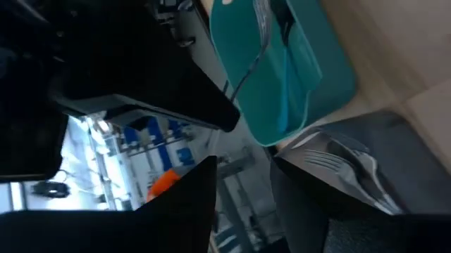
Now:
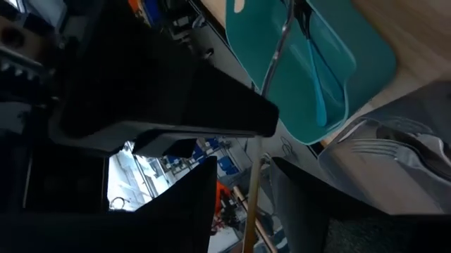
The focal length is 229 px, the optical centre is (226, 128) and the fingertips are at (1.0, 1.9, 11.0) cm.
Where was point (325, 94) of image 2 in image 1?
[290, 103]
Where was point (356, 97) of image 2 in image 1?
[315, 110]
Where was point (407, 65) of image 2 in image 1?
[364, 90]
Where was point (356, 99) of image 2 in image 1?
[315, 112]
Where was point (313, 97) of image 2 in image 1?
[279, 103]
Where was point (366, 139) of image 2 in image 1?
[317, 151]
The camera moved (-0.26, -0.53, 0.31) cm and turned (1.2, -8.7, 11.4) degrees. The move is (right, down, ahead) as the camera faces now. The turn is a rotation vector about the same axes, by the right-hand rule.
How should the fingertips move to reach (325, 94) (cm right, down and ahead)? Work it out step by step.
Match in image 1: (290, 103)
Lens distortion: small
Without the rotation = (290, 103) rotated by (-1.2, 8.7, -11.4) degrees = (323, 90)
Shift in y = 90 - 94 = -4 px, too small to triangulate
Estimated depth ≈ 31.4 cm
Right of the camera = (x - centre x) × depth / focal length = (325 - 226) × 31.4 / 229 = 13.6 cm
Down from the camera = (y - centre y) × depth / focal length = (94 - 128) × 31.4 / 229 = -4.7 cm
From the fingertips = (right, down, depth) - fingertips = (13.6, -4.7, 31.4) - (1.0, 1.9, 11.0) = (12.6, -6.6, 20.4) cm
Would the fingertips close on that exact spot? no
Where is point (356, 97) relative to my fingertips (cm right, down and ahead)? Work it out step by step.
Match in image 1: (315, 110)
Lens distortion: small
Without the rotation = (315, 110) rotated by (-1.2, 8.7, -11.4) degrees = (352, 92)
Shift in y = 92 - 97 = -5 px, too small to triangulate
Estimated depth ≈ 18.8 cm
Right of the camera = (x - centre x) × depth / focal length = (356 - 226) × 18.8 / 229 = 10.7 cm
Down from the camera = (y - centre y) × depth / focal length = (97 - 128) × 18.8 / 229 = -2.5 cm
From the fingertips = (right, down, depth) - fingertips = (10.7, -2.5, 18.8) - (1.0, 1.9, 11.0) = (9.7, -4.4, 7.8) cm
Would the fingertips close on that exact spot? no
